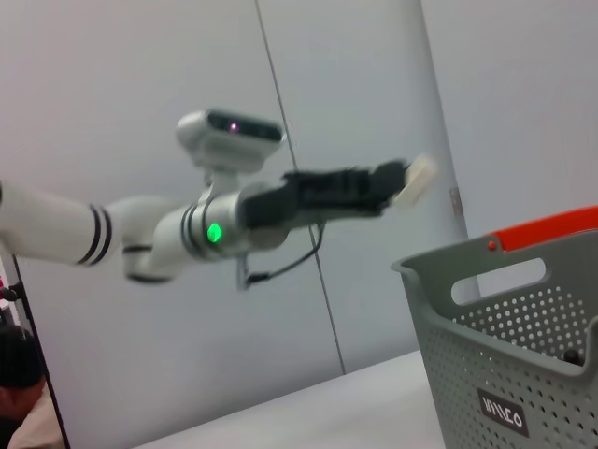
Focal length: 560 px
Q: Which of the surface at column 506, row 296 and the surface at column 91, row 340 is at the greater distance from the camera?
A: Farther: the surface at column 91, row 340
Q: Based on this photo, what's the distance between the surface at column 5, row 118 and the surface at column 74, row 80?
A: roughly 0.100 meters
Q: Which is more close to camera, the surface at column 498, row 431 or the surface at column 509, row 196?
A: The surface at column 498, row 431, I think.
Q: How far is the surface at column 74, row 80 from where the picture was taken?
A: Roughly 0.767 meters.
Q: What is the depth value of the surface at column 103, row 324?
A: It's about 0.788 meters away.
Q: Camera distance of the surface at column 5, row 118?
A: Its depth is about 0.748 meters.
